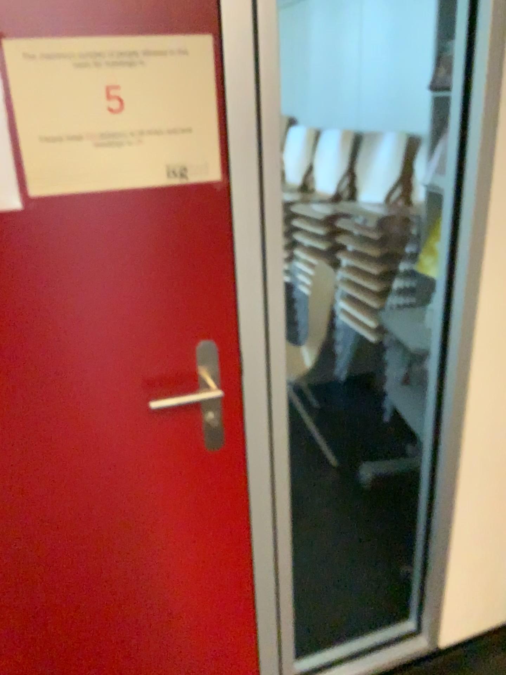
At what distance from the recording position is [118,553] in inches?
44.4

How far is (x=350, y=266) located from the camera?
286 cm

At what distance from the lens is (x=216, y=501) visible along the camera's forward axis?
1168 millimetres

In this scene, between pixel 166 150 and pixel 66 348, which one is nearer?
pixel 166 150

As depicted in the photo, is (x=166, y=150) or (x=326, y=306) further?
(x=326, y=306)

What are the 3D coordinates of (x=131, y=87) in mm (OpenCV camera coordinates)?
(-177, -358, 844)

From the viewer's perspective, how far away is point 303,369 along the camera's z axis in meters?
2.84

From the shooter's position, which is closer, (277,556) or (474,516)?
(277,556)

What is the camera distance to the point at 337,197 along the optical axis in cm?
291

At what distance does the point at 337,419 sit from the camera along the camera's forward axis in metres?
2.91

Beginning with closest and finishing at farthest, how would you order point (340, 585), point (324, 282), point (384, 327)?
1. point (340, 585)
2. point (384, 327)
3. point (324, 282)

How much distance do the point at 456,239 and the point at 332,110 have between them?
1.59 meters

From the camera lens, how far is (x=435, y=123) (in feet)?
7.50

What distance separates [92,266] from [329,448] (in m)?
1.98

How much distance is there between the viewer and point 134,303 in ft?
3.16

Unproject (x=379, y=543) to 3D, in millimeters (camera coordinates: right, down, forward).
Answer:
(468, 781, 2098)

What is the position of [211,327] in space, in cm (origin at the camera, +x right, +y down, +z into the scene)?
(-7, -1, 103)

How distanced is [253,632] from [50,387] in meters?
0.78

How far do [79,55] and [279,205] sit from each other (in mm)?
393

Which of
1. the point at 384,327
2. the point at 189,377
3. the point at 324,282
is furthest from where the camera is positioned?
the point at 324,282

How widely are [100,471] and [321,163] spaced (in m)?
2.84

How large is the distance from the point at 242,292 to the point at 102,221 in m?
0.27

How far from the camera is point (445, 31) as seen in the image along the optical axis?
7.09ft
